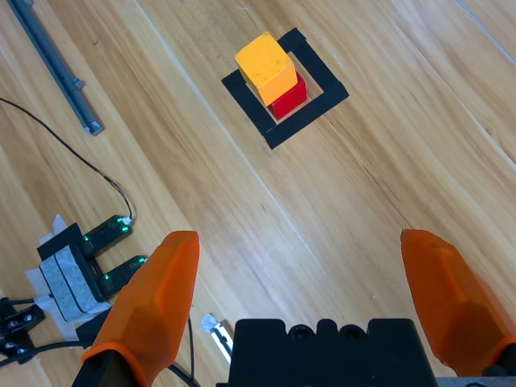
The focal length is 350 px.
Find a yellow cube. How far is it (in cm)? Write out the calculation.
Pixel: (266, 66)
Edges: (249, 44), (285, 92)
Span in the image = sqrt((285 - 249)^2 + (92 - 44)^2) = 60 px
True span: about 5.3 cm
Depth = focal length * true span / span in the image = 350 * 5.3 / 60 = 30.9 cm
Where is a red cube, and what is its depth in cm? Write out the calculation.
Pixel: (296, 96)
Edges: (275, 116), (304, 83)
Span in the image = sqrt((304 - 275)^2 + (116 - 83)^2) = 44 px
True span: about 4.6 cm
Depth = focal length * true span / span in the image = 350 * 4.6 / 44 = 36.6 cm
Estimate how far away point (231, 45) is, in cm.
39.9
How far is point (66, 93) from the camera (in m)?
0.398
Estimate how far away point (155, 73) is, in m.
0.406
